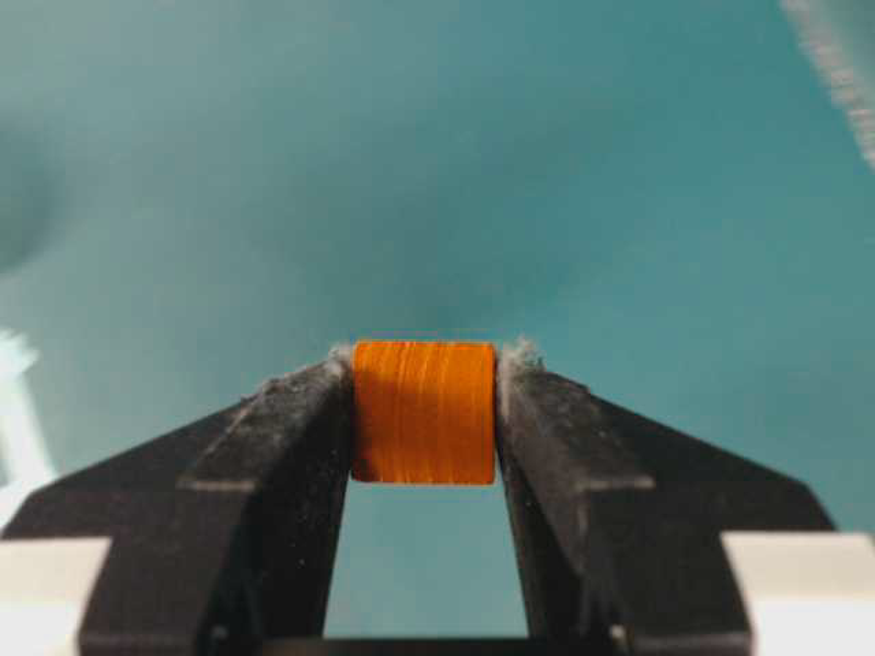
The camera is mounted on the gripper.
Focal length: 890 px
the block distance to camera ... 13.8 cm
the block aperture needed ... 2.2 cm
